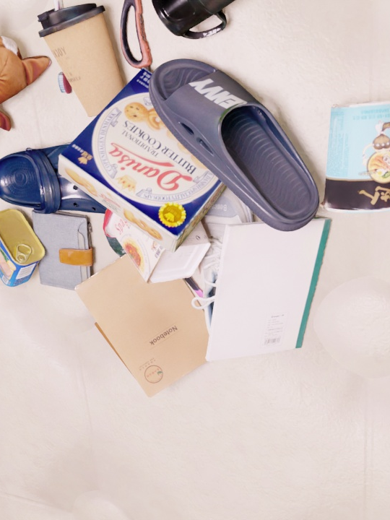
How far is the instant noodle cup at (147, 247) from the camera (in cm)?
89.4
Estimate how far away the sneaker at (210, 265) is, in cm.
91.6
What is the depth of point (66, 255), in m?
1.04
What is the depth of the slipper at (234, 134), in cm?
79.9
